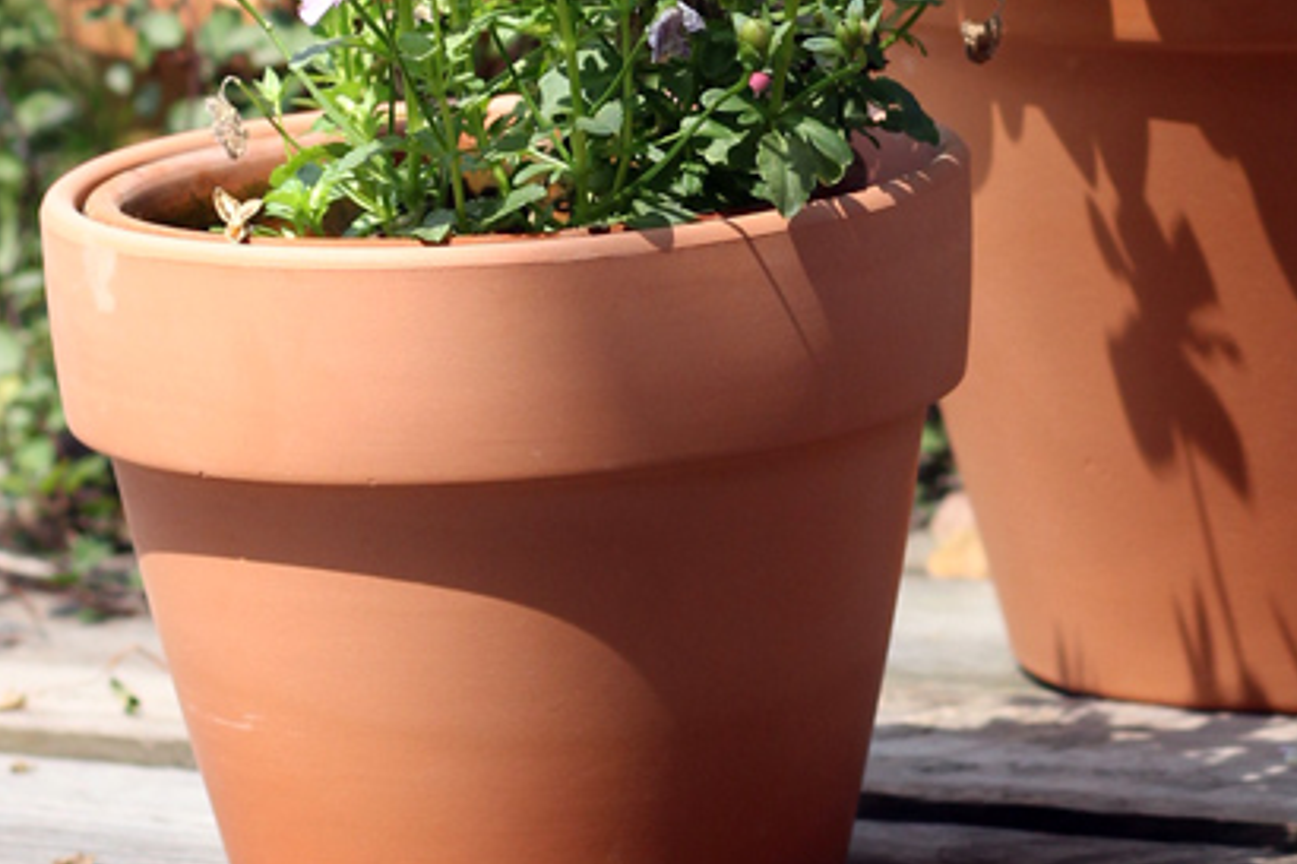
<question>Could you estimate how far the pot lip at pixel <482, 248> is from the camera?</question>
<answer>26.9 inches.</answer>
<question>Please, the length of the pot lip at pixel <482, 248>?</question>
<answer>5.9 inches.</answer>
